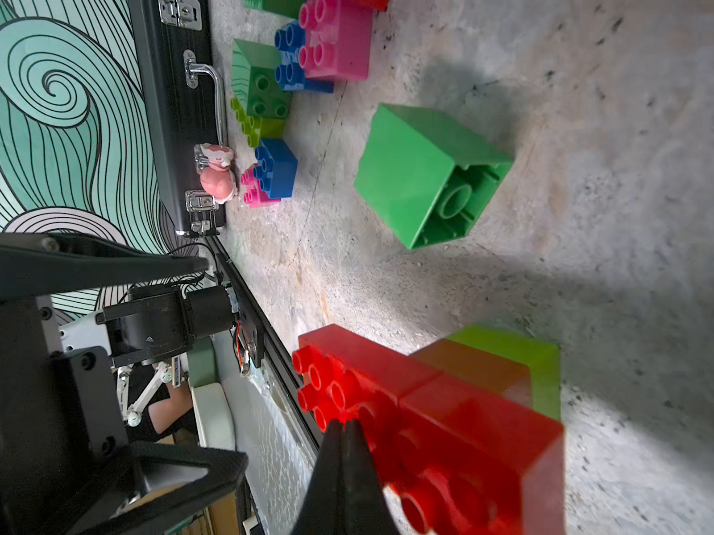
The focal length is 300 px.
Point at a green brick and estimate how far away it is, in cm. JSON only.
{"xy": [433, 171], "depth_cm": 8.9}
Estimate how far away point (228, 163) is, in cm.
34.8
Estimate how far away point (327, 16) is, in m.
0.13
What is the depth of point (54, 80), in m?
0.48
